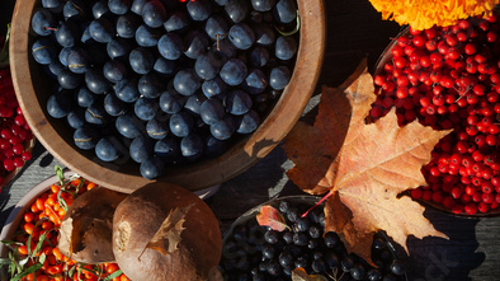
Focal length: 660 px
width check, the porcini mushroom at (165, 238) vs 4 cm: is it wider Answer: yep
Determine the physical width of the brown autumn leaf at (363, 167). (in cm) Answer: I'd estimate 11.8 cm.
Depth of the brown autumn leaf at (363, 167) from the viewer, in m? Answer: Looks like 0.427 m.
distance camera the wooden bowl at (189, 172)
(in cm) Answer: About 41.6 cm.
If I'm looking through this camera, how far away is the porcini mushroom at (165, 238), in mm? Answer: Around 388 mm.
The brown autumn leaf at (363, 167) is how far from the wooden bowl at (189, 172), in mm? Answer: It's about 114 mm.
